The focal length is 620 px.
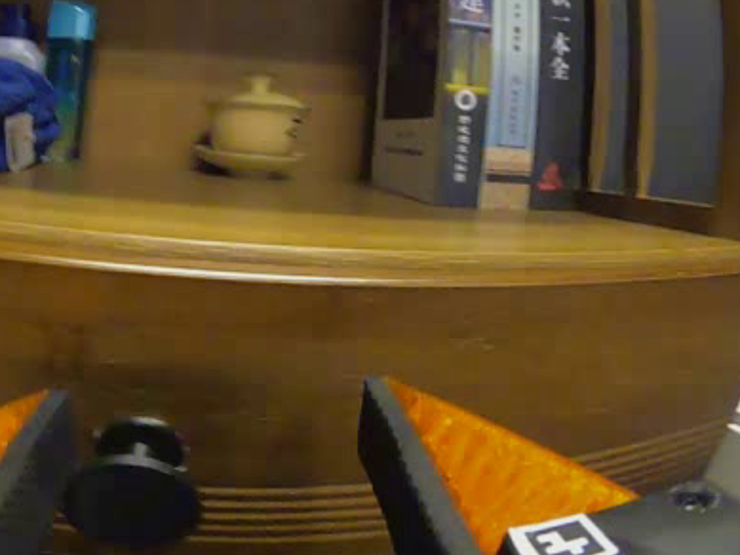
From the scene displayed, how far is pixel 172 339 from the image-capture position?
199 mm

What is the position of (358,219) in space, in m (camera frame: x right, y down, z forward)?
(-0.005, -0.033, 0.308)

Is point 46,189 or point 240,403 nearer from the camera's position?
point 240,403

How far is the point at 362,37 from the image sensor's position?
576mm

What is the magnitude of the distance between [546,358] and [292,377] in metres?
0.098

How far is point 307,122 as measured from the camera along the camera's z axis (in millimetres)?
585

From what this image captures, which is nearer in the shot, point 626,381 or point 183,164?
point 626,381

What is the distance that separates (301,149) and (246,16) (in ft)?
0.524

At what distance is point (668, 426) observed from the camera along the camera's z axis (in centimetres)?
27.0

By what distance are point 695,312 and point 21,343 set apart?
0.887 feet

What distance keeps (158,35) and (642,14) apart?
0.430 metres

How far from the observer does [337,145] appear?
0.599 metres

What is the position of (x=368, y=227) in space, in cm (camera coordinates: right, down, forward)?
(-0.1, -2.6, 28.1)

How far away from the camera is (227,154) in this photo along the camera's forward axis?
48.3cm

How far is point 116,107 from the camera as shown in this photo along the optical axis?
0.531 meters

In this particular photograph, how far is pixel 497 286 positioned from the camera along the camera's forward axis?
223mm

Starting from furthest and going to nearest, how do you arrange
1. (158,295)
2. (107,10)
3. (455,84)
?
(107,10), (455,84), (158,295)
